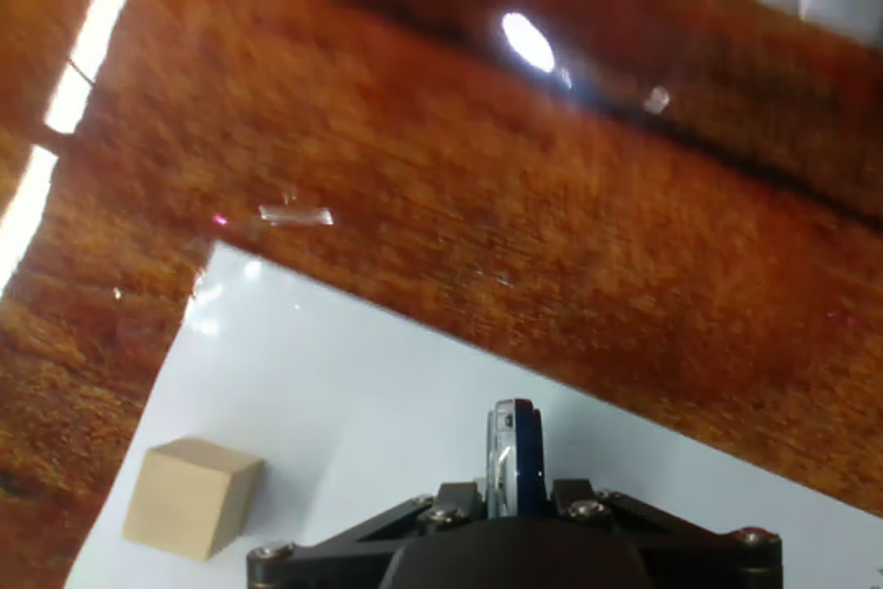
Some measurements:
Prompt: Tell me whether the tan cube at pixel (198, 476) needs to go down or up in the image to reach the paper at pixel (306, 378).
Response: up

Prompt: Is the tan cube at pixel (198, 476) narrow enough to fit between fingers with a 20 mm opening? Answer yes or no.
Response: no

